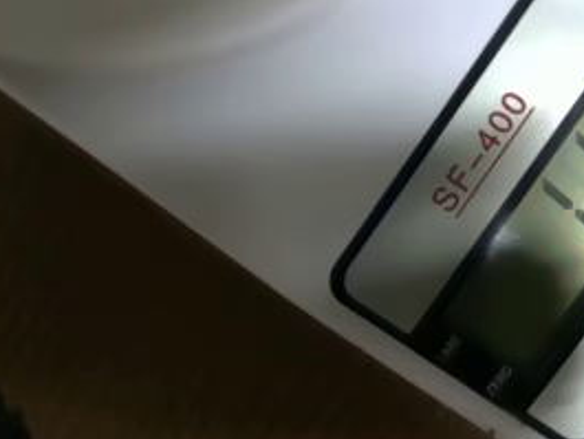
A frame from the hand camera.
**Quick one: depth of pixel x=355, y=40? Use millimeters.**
Approx. 115 millimeters.

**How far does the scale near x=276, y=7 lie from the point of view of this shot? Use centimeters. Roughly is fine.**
Approx. 11 centimeters.

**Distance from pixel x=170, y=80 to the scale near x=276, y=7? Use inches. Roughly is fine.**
Approx. 1 inch.

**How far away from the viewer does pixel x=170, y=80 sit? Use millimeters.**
Approx. 123 millimeters.

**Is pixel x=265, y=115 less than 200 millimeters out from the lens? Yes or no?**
Yes.

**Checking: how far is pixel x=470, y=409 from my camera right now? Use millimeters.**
Approx. 123 millimeters.

